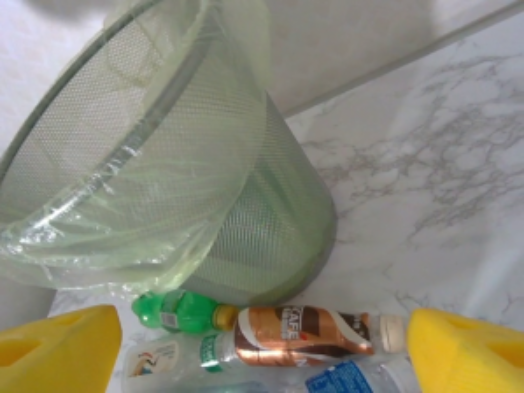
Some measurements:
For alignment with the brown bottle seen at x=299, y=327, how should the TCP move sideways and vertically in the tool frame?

Right by 3.4 cm / down by 16.9 cm.

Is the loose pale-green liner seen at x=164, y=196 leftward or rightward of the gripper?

Left.

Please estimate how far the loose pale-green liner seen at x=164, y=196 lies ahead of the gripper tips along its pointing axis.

11.6 cm.

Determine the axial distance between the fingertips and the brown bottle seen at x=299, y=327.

15.9 cm.

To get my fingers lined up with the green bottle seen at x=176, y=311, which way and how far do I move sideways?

Left by 11.0 cm.

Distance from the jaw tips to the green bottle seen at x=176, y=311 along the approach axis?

23.5 cm.

